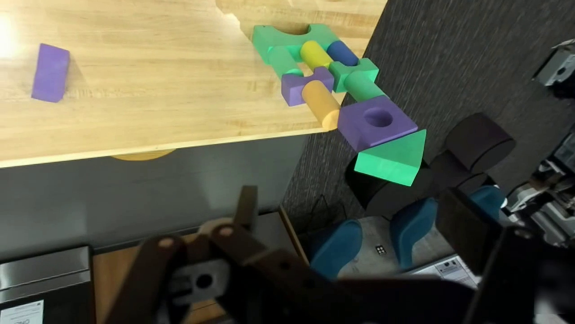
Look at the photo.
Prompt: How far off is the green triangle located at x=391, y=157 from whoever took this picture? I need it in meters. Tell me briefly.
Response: Close to 0.39 meters.

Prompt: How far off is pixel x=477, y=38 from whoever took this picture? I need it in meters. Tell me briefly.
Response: Close to 2.43 meters.

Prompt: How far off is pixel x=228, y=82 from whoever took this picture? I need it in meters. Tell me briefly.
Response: Close to 0.68 meters.

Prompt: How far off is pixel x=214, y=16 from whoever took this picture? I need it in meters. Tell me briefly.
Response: Close to 0.57 meters.

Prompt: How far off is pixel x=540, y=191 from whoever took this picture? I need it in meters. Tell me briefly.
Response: Close to 4.89 meters.

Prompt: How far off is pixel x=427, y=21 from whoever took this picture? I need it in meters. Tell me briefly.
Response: Close to 2.14 meters.

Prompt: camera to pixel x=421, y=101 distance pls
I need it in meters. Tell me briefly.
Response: 2.73 meters.

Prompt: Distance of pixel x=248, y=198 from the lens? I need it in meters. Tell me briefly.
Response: Somewhere near 0.14 meters.

